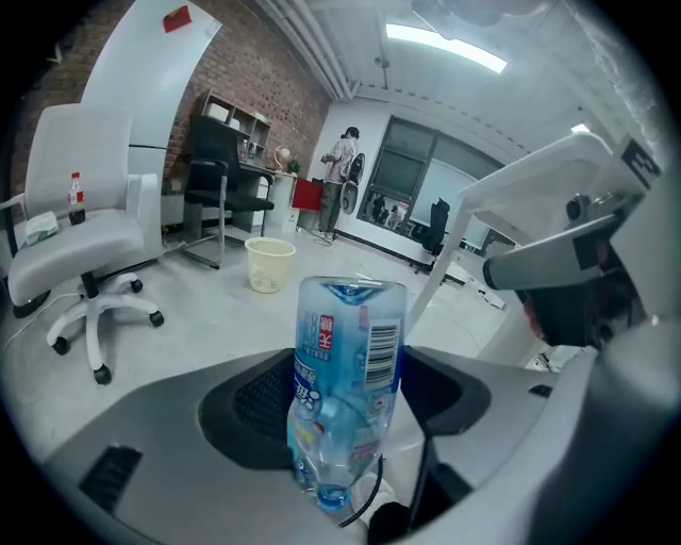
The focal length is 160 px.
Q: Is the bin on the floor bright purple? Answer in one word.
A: No
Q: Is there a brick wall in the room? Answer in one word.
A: Yes
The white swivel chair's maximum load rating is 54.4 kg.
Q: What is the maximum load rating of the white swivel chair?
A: The white swivel chair's maximum load rating is 54.4 kg.
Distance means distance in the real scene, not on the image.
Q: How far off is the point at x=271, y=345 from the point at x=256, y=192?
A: Estimated: 5 feet.
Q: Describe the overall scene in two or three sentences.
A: A gripper holds an upside-down clear plastic bottle with a blue label in an office-like room. Behind it are a white swivel chair, a black chair by a desk, and a pale yellow bin on a light floor. A person stands near the far wall, close to dark-framed windows.
